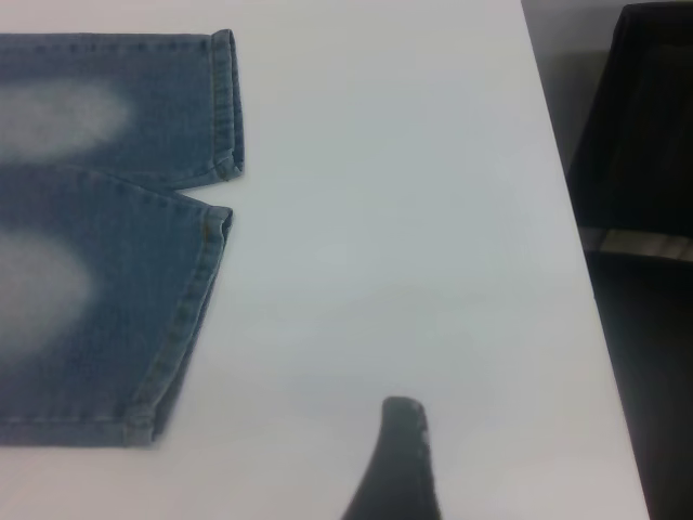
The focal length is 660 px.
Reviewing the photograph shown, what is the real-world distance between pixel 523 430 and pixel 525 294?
0.104 metres

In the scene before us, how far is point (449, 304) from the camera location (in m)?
0.475

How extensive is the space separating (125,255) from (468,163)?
11.26 inches

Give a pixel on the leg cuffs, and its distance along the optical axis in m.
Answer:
[223, 103], 0.595 m

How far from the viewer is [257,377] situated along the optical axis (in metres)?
0.443

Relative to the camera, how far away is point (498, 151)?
0.561m

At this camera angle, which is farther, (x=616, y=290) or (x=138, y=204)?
(x=616, y=290)

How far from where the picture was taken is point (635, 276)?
89.2 cm

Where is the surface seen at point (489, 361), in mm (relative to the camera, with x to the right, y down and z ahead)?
(102, 65, 449)

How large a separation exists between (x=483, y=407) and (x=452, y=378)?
2.8 cm

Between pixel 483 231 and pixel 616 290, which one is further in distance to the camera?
pixel 616 290

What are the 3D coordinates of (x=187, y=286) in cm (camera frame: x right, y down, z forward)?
(-11.1, 1.5, 48.0)

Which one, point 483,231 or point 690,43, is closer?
point 483,231

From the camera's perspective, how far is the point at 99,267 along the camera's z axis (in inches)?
19.25

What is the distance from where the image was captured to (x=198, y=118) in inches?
23.02

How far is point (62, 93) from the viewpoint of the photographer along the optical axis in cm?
60.1

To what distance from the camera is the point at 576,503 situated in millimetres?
396

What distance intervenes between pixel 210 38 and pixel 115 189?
0.205 meters
